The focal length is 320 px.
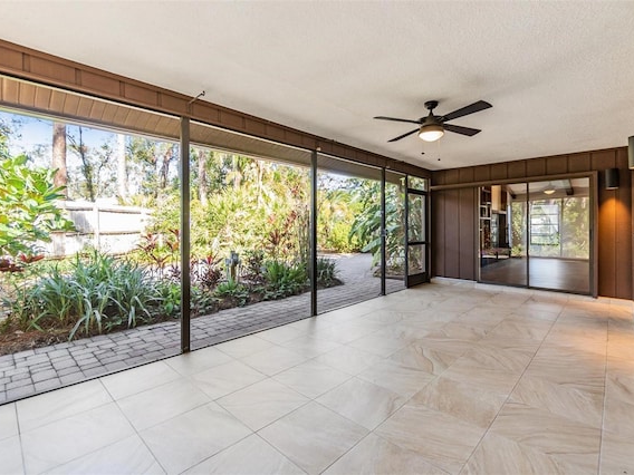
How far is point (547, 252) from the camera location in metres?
7.36

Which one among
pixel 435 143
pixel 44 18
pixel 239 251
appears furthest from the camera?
pixel 239 251

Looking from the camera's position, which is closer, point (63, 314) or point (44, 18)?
point (44, 18)

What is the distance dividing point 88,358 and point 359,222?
22.9ft

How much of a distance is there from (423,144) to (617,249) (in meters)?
3.78

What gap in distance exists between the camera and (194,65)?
271 cm

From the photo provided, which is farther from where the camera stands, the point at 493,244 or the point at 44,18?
the point at 493,244

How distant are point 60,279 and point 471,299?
6.33m

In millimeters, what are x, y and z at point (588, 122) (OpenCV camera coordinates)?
(3519, -1495, 4123)

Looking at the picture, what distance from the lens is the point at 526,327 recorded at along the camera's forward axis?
419cm

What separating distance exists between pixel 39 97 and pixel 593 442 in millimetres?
5014

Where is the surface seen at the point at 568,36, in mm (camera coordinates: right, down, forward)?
(1798, -1439, 2275)

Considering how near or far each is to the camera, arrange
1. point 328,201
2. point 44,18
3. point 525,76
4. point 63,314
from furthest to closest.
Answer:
point 328,201 > point 63,314 > point 525,76 > point 44,18

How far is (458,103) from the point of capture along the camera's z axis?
3.41m

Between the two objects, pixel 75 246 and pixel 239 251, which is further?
pixel 239 251

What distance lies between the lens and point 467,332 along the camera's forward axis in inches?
156

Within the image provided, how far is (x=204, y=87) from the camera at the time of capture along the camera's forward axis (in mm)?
3133

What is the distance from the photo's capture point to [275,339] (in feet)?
12.4

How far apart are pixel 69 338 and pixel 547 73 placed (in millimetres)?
5671

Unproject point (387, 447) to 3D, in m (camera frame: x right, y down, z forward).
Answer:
(0.43, 1.27, 1.92)

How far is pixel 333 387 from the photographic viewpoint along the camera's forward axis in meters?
2.63

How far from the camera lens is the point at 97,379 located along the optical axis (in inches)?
109

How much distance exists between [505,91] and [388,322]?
304 cm
